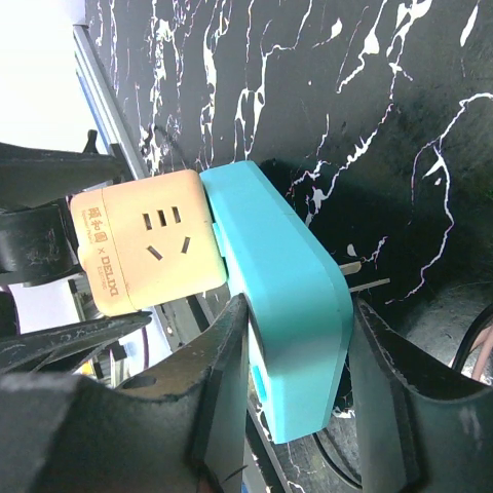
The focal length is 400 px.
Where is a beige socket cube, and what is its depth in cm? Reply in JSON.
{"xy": [147, 251], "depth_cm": 17.6}
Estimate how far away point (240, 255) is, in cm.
13.9
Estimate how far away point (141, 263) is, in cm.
17.4
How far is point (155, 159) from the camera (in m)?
0.385
